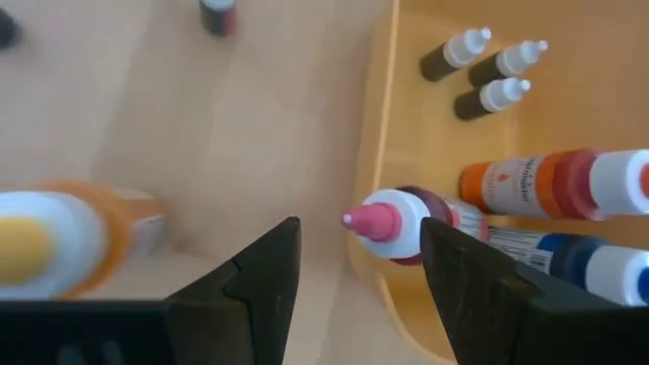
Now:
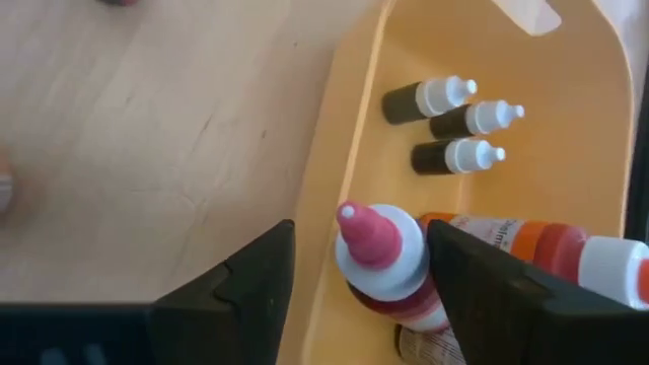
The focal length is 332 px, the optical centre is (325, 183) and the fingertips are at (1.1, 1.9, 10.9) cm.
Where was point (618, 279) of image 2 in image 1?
[619, 181]
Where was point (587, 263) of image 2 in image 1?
[596, 179]
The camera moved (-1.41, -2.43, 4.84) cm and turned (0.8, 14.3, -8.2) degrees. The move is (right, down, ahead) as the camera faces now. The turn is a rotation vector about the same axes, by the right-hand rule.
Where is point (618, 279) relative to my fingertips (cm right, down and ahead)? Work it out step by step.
Same point in image 1: (619, 181)
Lens distortion: small
With the camera's turn undone = (619, 181) rotated by (-0.8, -14.3, 8.2) degrees = (494, 216)
Parallax in x = 494 − 618 = -124 px
Pixels from centre = 494 − 325 = 169 px
Depth = (focal length × move right − pixels from centre × move ahead) ÷ parallax = (332 × (-1.41) − 169 × 4.84) ÷ (-124) = (-468.12 − 817.96) ÷ (-124) = -1286.08 ÷ (-124) = 10.4 cm
Right of the camera = (x − centre x) × depth ÷ focal length = (618 − 325) × 10.4 ÷ 332 = 9.2 cm
Down from the camera = (y − centre y) × depth ÷ focal length = (279 − 183) × 10.4 ÷ 332 = 3.0 cm
From the fingertips = (right, down, depth) − fingertips = (9.2, 3.0, 10.4) − (1.1, 1.9, 10.9) = (8.1, 1.1, -0.5) cm
Between the fingers? no
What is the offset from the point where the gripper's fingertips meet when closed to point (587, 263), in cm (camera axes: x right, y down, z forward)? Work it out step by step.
Same point in image 1: (596, 179)
Lens distortion: small
With the camera's turn undone = (596, 179) rotated by (-0.8, -14.3, 8.2) degrees = (478, 212)
Parallax in x = 478 − 587 = -109 px
Pixels from centre = 478 − 325 = 153 px
Depth = (focal length × move right − pixels from centre × move ahead) ÷ parallax = (332 × (-1.41) − 153 × 4.84) ÷ (-109) = (-468.12 − 740.52) ÷ (-109) = -1208.64 ÷ (-109) = 11.1 cm
Right of the camera = (x − centre x) × depth ÷ focal length = (587 − 325) × 11.1 ÷ 332 = 8.8 cm
Down from the camera = (y − centre y) × depth ÷ focal length = (263 − 183) × 11.1 ÷ 332 = 2.7 cm
From the fingertips = (right, down, depth) − fingertips = (8.8, 2.7, 11.1) − (1.1, 1.9, 10.9) = (7.7, 0.8, 0.2) cm
Between the fingers? no
